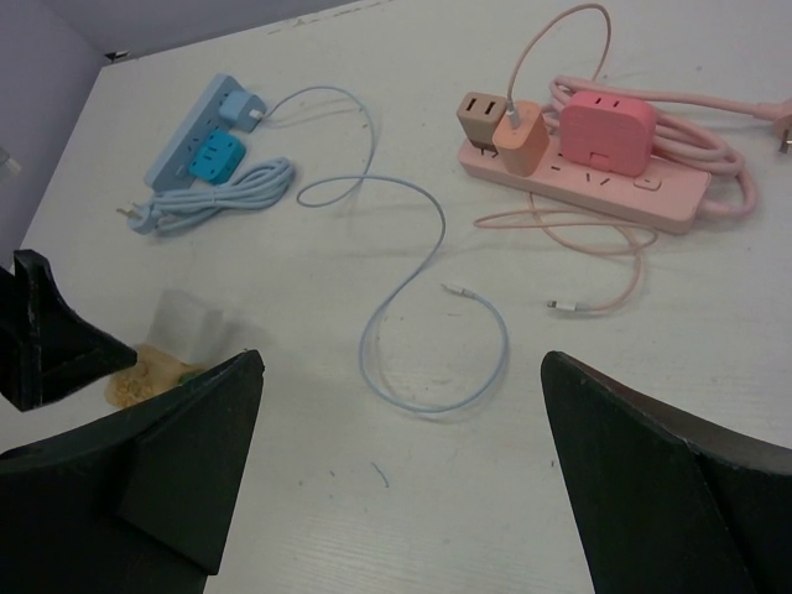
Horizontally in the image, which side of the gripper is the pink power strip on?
right

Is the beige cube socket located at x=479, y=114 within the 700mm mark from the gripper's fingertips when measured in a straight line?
yes

